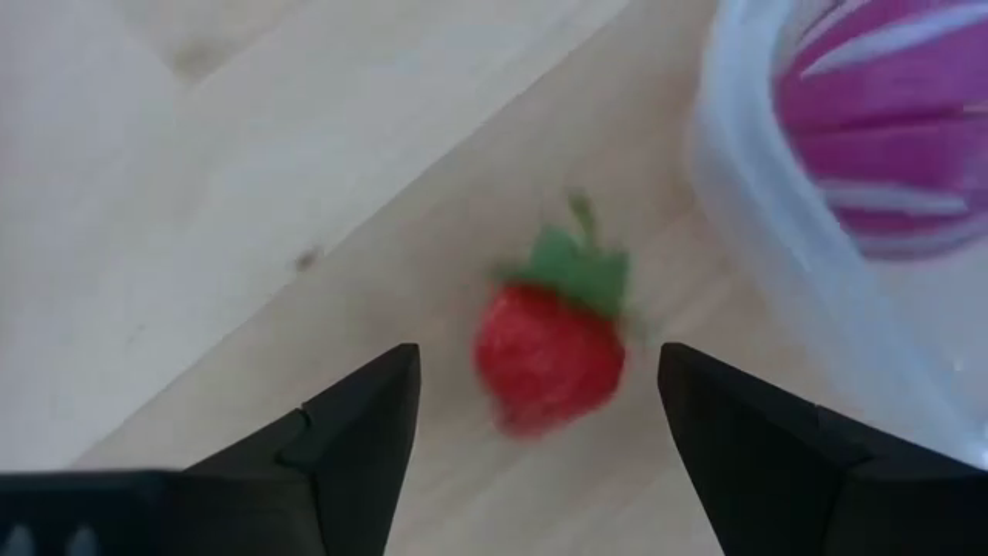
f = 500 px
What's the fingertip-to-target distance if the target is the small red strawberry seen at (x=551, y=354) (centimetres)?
1.2 centimetres.
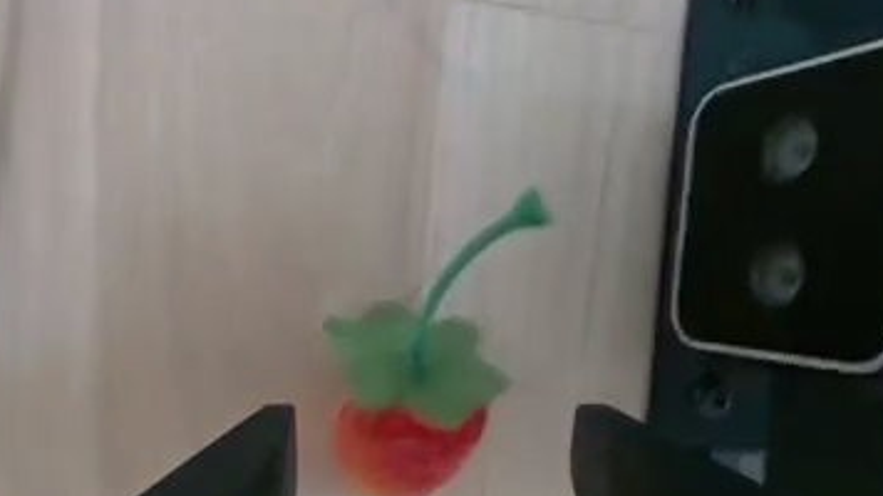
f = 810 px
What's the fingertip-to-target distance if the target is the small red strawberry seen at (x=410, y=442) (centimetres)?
1.4 centimetres.
